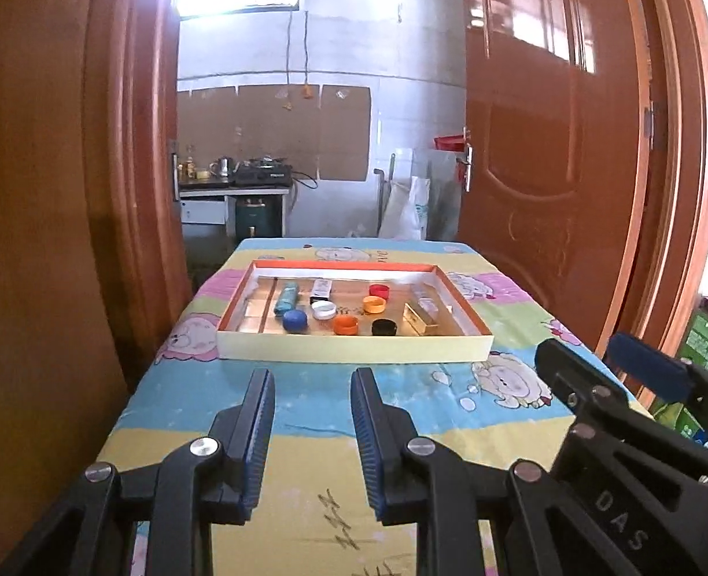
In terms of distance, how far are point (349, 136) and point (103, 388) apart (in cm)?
228.2

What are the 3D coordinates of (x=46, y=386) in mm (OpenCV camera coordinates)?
(-218, 73, 176)

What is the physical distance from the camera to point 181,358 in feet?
1.099

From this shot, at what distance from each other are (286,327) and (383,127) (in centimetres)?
217.5

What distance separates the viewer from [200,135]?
6.876 feet

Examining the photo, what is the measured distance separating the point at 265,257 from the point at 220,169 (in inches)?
71.24

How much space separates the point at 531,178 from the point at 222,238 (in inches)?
67.38

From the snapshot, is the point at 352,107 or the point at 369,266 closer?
the point at 369,266

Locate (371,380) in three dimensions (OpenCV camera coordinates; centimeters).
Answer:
(0.6, 3.0, 11.2)

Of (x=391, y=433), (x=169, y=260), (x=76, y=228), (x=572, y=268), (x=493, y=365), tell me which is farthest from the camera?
(x=572, y=268)

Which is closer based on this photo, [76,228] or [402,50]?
[76,228]

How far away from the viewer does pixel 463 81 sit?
2167 mm

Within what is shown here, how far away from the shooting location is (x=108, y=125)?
0.264 meters

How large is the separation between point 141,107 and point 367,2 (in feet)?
7.912

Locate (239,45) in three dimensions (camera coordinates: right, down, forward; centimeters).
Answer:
(-73.1, -165.2, 190.1)

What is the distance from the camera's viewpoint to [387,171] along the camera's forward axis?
235.8 cm

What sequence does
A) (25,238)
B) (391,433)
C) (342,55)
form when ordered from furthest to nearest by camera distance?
(342,55)
(25,238)
(391,433)

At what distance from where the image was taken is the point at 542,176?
0.827 metres

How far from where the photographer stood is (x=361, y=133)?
2.240 m

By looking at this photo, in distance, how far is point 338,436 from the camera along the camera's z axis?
26.6cm

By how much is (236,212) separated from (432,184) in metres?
1.308

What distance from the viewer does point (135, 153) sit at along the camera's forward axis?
0.304 metres

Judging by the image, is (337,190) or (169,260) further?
(337,190)
